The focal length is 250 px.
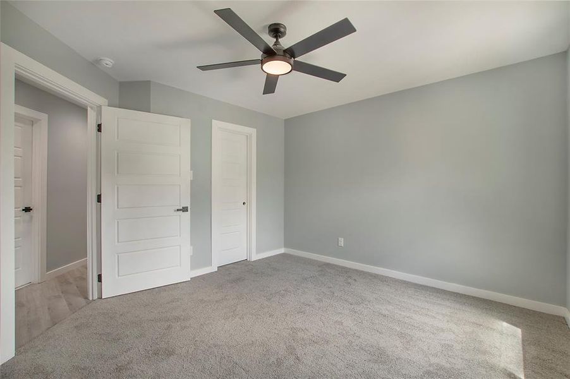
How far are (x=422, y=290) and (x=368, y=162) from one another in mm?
1771

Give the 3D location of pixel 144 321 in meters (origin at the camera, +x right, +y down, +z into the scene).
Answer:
(-1.25, 1.17, 2.25)

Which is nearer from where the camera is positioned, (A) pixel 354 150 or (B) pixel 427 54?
(B) pixel 427 54

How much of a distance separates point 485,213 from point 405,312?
140cm

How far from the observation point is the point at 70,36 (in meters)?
2.14

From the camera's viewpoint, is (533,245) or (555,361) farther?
(533,245)

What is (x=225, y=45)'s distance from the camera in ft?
7.59

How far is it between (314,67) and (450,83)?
1.88 m

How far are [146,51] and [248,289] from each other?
2.71 meters

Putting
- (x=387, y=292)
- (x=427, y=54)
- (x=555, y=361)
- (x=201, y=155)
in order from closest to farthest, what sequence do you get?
(x=555, y=361) < (x=427, y=54) < (x=387, y=292) < (x=201, y=155)

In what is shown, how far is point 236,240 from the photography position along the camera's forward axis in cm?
409

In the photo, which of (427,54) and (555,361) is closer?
(555,361)

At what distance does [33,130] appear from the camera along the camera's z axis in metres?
3.26

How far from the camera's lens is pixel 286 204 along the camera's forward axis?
467 cm

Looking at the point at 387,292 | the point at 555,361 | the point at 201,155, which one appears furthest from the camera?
the point at 201,155

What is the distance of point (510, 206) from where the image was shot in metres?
2.60

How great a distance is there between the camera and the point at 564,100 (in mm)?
2357

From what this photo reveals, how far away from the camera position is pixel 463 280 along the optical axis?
2.85 meters

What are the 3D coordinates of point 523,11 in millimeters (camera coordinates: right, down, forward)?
(1747, -1302, 1847)

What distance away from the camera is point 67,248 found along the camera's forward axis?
3691 mm

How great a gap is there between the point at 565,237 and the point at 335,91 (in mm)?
2813

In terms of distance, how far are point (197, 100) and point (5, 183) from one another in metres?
2.25

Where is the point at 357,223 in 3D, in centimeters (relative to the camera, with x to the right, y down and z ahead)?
(107, 50, 374)
